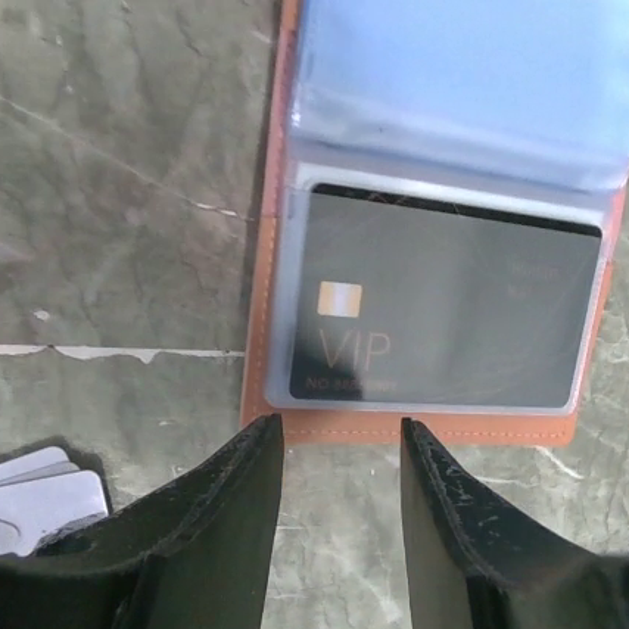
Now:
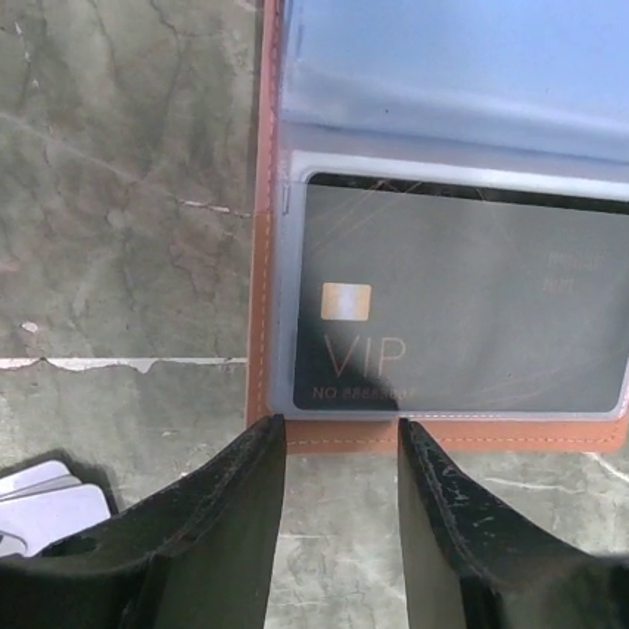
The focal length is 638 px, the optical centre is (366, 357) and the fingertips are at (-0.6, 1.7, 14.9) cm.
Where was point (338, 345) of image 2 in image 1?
[331, 339]
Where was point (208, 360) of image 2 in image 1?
[207, 352]
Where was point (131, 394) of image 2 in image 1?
[133, 383]
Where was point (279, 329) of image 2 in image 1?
[278, 323]
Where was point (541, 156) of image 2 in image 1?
[506, 180]
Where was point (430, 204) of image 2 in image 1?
[414, 216]
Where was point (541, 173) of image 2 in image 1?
[506, 194]
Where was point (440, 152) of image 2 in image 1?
[423, 172]
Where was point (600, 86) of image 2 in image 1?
[553, 123]
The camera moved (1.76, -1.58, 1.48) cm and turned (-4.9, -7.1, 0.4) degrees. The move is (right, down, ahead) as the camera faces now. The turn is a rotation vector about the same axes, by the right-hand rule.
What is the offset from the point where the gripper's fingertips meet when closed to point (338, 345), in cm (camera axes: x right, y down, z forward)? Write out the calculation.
Match in image 1: (331, 339)
Lens distortion: small
With the camera's turn undone = (331, 339) rotated by (4.9, 7.1, -0.4) degrees = (410, 284)
Parallax in x = 410 − 338 = 72 px
Pixels from centre = 410 − 366 = 44 px
Depth = (focal length × move right − pixels from centre × move ahead) ÷ parallax = (638 × 1.76 − 44 × 1.48) ÷ 72 = (1122.88 − 65.12) ÷ 72 = 1057.76 ÷ 72 = 14.7 cm
Right of the camera = (x − centre x) × depth ÷ focal length = (338 − 366) × 14.7 ÷ 638 = -0.6 cm
Down from the camera = (y − centre y) × depth ÷ focal length = (345 − 357) × 14.7 ÷ 638 = -0.3 cm
From the fingertips = (right, down, depth) − fingertips = (-0.6, -0.3, 14.7) − (-0.6, 1.7, 14.9) = (0.0, -2.0, -0.2) cm
Would the fingertips close on that exact spot? maybe
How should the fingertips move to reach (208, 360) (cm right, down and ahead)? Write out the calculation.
Match in image 1: (207, 352)
Lens distortion: small
With the camera's turn undone = (207, 352) rotated by (4.9, 7.1, -0.4) degrees = (288, 299)
Parallax in x = 288 − 208 = 80 px
Pixels from centre = 288 − 366 = -78 px
Depth = (focal length × move right − pixels from centre × move ahead) ÷ parallax = (638 × 1.76 − (-78) × 1.48) ÷ 80 = (1122.88 − (-115.44)) ÷ 80 = 1238.32 ÷ 80 = 15.5 cm
Right of the camera = (x − centre x) × depth ÷ focal length = (208 − 366) × 15.5 ÷ 638 = -3.8 cm
Down from the camera = (y − centre y) × depth ÷ focal length = (360 − 357) × 15.5 ÷ 638 = 0.1 cm
From the fingertips = (right, down, depth) − fingertips = (-3.8, 0.1, 15.5) − (-0.6, 1.7, 14.9) = (-3.2, -1.6, 0.6) cm
Would the fingertips close on that exact spot? no
